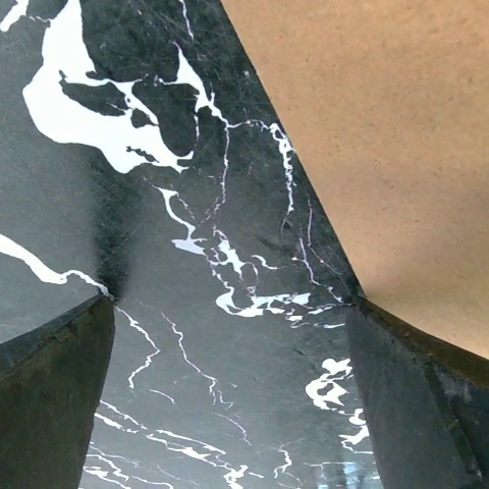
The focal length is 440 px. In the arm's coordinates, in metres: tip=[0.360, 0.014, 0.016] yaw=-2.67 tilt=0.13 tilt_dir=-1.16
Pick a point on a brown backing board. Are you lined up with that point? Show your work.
Brown backing board: at (476, 111)
Spot straight below the gripper: (228, 301)
Error right in the image ≈ 0.056 m
Error up in the image ≈ 0.072 m
Image right, in the arm's axes = (cos(yaw), sin(yaw)) = (cos(-2.67), sin(-2.67)) = (-0.891, -0.454)
Image up, in the arm's axes = (-sin(yaw), cos(yaw)) = (0.454, -0.891)
Move = error right * image right + error up * image up = 0.056 * (-0.891, -0.454) + 0.072 * (0.454, -0.891) = (-0.017, -0.090) m
New position = tip + move = (0.360, 0.014) + (-0.017, -0.090) = (0.343, -0.076) m
Length of the move = sqrt((-0.017)^2 + (-0.090)^2) = 0.092 m
Lined up (within 0.02 m)? 0.092 >= 0.02, so no
